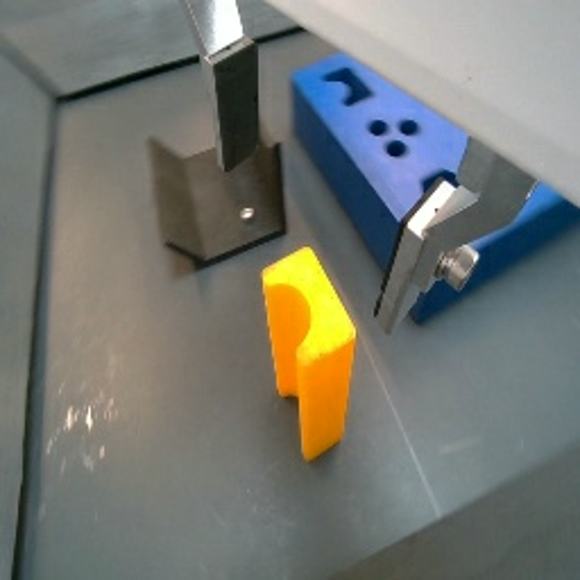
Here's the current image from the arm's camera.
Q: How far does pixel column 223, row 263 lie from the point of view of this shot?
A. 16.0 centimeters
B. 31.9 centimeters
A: B
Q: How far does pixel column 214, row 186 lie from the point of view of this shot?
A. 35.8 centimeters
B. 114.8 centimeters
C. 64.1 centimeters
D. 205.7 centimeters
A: A
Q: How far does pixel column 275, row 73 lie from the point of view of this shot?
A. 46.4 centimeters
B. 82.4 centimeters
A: A
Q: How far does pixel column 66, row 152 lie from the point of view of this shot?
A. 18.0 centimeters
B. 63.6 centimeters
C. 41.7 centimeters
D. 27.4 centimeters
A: C
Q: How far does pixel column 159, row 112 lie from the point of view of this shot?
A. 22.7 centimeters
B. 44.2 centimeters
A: B
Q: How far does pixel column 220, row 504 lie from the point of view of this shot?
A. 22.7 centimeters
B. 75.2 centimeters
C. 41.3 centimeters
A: A
